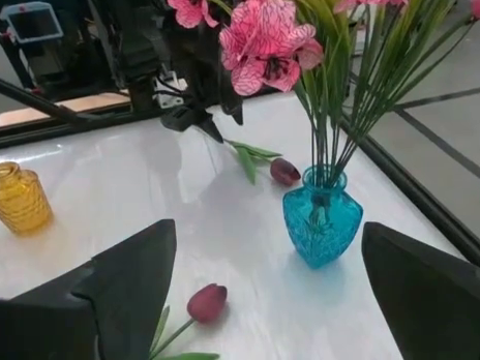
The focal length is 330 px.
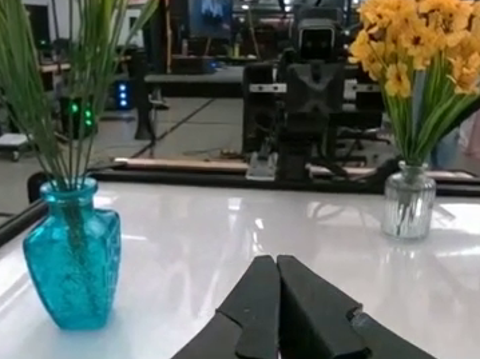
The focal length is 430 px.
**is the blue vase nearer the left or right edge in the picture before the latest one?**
Right

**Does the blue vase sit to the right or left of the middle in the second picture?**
Left

